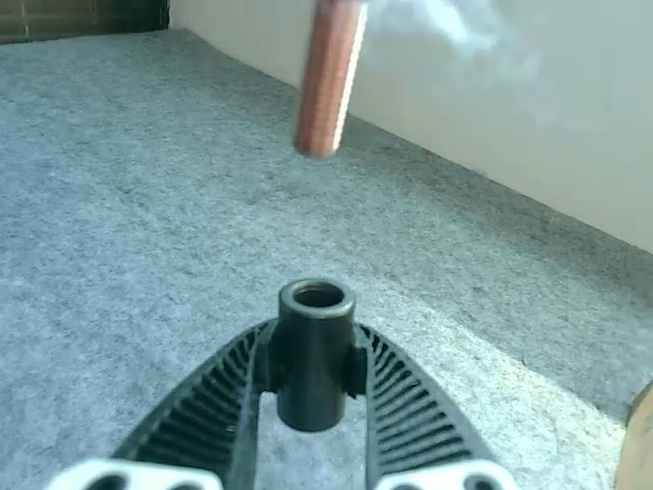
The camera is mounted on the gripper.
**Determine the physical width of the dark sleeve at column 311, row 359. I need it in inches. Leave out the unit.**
0.8

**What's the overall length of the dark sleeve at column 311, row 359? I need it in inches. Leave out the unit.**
1.5

